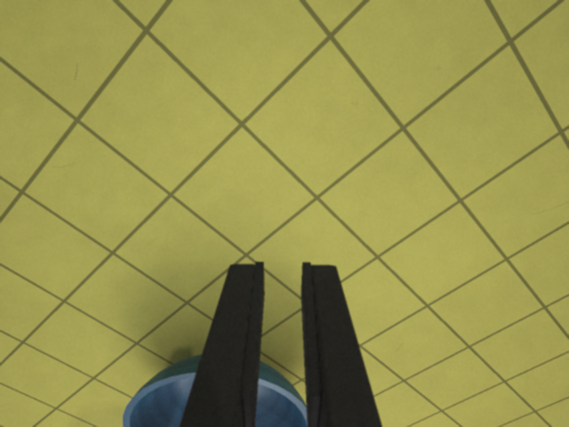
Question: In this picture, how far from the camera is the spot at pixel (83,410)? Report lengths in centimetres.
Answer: That's 19 centimetres.

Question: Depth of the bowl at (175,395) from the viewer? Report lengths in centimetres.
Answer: The camera is 18 centimetres from the bowl at (175,395).

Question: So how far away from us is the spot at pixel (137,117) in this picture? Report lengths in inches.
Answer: About 4 inches from the camera.

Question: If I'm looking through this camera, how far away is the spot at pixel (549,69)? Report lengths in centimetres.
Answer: That's 11 centimetres.

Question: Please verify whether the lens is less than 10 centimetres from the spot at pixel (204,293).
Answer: no

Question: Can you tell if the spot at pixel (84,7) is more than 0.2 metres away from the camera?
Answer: no

